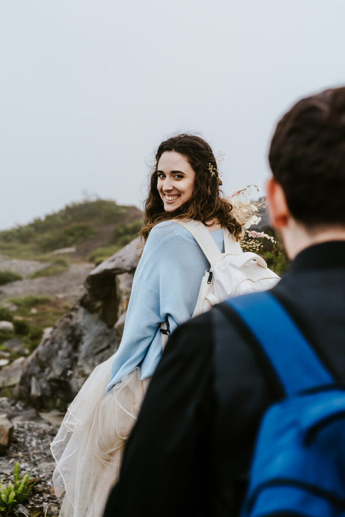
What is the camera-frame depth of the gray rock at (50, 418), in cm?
579.3
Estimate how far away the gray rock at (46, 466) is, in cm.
444.5
